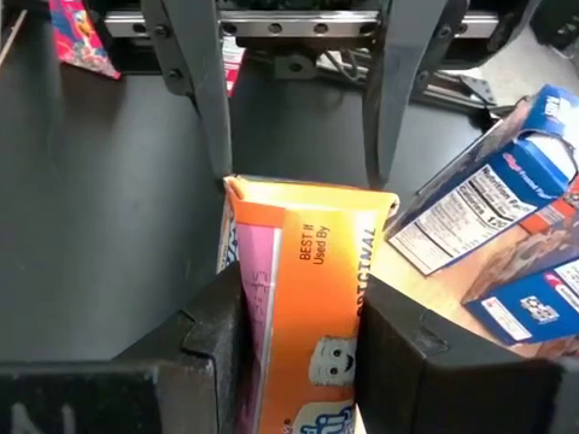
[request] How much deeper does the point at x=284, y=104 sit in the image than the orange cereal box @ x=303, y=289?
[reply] ~18.3in
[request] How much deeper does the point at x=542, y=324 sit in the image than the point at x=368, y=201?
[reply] ~6.4in
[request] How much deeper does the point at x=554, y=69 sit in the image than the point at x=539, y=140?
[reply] ~105.9in
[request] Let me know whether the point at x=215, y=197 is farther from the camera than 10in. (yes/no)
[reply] yes
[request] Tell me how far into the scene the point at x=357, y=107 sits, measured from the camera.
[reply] ~23.5in
